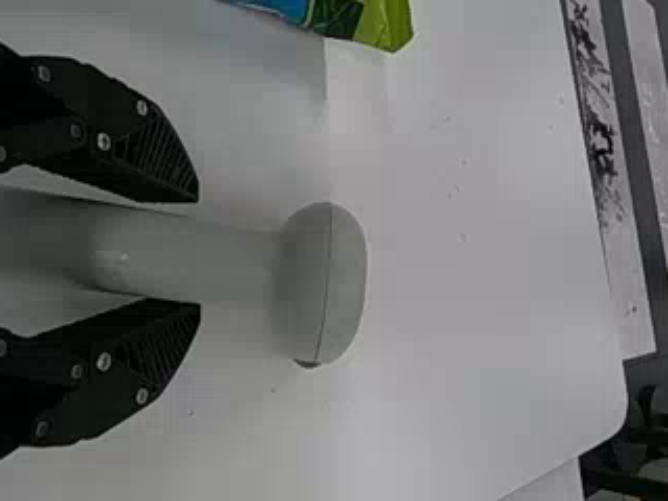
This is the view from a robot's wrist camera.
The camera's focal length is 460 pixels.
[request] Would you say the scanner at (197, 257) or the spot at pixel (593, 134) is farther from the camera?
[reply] spot at pixel (593, 134)
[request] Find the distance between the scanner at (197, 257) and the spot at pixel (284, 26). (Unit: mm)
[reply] 168
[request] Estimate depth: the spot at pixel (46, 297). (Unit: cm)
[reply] 17.4
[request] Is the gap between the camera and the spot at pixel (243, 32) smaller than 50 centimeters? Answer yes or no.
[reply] yes
